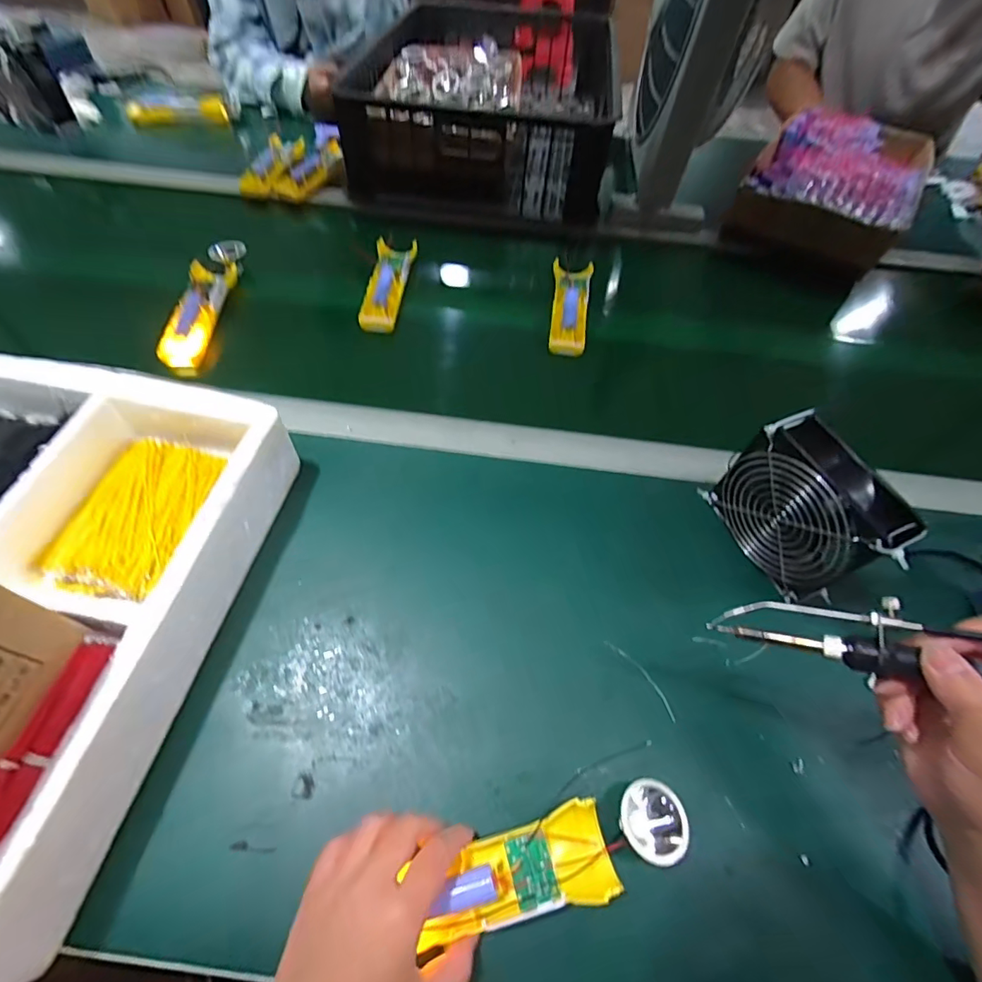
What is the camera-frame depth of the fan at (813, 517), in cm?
40.3
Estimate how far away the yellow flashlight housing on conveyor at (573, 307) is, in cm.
62.5
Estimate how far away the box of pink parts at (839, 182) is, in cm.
77.3
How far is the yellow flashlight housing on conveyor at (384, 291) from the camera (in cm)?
63.1
